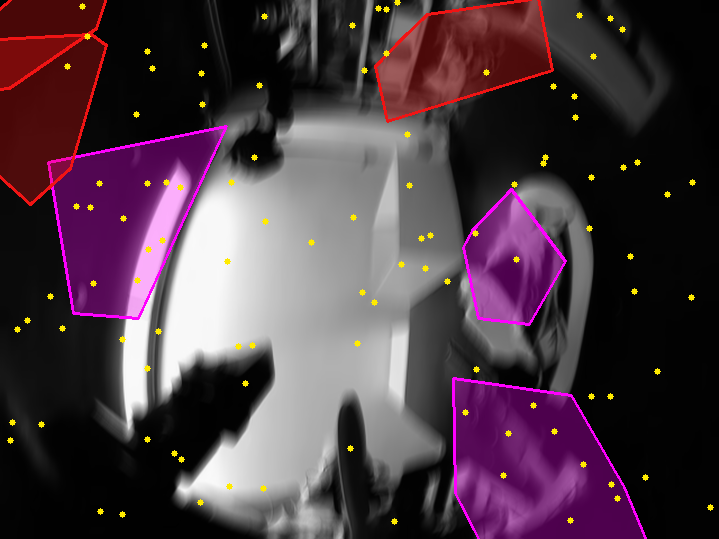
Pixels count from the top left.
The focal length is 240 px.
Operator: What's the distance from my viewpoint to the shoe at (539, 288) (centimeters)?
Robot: 16 cm
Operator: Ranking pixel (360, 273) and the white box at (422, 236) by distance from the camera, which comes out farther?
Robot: pixel (360, 273)
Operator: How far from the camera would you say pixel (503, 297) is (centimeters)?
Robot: 16 cm
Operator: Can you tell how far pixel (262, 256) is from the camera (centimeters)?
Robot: 166 cm
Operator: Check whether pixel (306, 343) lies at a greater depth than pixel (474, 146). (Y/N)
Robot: Y
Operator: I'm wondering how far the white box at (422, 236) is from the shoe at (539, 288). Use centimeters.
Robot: 30 cm
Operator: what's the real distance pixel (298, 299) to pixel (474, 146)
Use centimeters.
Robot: 144 cm
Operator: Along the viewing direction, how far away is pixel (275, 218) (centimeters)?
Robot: 176 cm
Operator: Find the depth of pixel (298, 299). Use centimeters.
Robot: 158 cm
